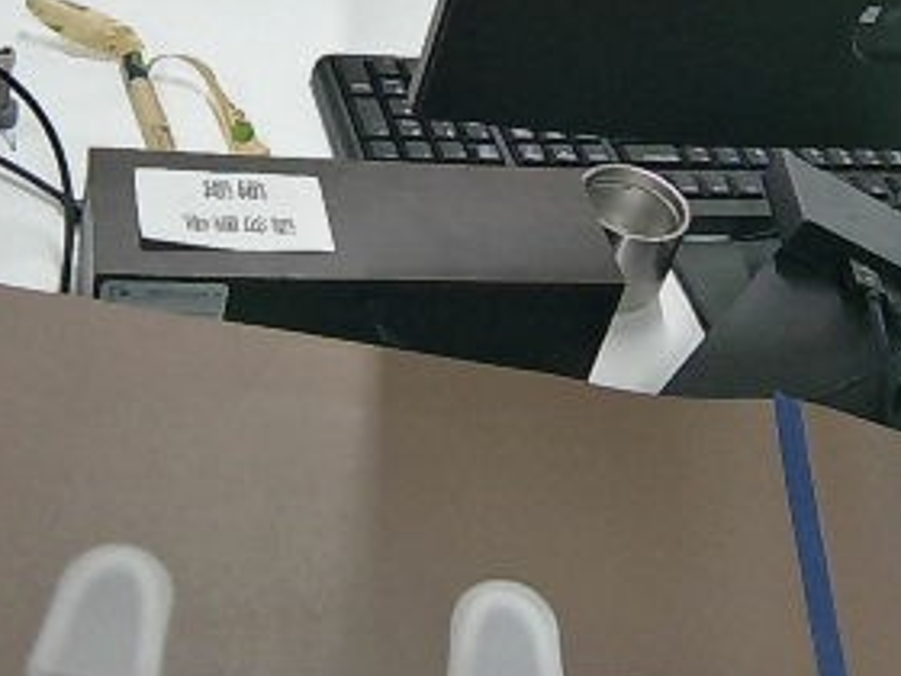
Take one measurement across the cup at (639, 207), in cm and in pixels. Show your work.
True size ≈ 6.3 cm
Opposite edges: (627, 164), (661, 285)
Apparent size = sqrt((661 - 627)^2 + (285 - 164)^2) = 126 px
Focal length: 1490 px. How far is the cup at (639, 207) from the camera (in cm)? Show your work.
Depth = focal length * true size / apparent size = 1490 * 6.3 / 126 = 74.5 cm
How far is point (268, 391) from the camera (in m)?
0.501
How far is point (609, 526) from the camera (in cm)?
49.1
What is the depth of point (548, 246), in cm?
65.8
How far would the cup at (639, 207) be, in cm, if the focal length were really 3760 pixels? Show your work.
Depth = focal length * true size / apparent size = 3760 * 6.3 / 126 = 188.0 cm
